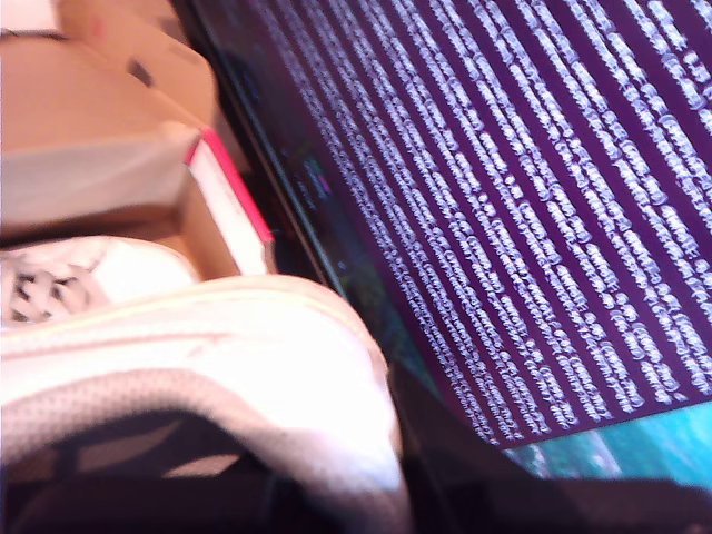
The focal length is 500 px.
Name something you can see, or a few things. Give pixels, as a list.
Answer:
- shoe (223,378)

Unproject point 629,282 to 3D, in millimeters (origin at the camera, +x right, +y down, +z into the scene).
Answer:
(106, 6, 202)

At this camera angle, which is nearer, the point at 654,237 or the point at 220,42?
the point at 654,237

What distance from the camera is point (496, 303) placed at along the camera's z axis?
24.1cm

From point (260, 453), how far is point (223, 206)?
26.1 cm

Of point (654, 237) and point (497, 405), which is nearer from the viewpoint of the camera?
point (654, 237)

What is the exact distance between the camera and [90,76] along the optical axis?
0.360 meters

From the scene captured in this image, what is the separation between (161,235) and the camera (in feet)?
1.276

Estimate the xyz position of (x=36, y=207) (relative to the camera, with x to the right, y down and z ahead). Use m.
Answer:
(-0.187, -0.034, 0.291)

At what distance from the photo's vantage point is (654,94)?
0.182m

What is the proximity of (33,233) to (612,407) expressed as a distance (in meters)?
0.332

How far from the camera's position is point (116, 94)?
1.108 ft

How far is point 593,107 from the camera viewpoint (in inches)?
7.69

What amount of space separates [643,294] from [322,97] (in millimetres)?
189

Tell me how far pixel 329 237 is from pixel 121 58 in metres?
0.221

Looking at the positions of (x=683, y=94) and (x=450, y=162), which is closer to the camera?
(x=683, y=94)

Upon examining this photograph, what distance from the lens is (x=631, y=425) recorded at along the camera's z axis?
215 millimetres

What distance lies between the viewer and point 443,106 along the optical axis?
0.775 ft
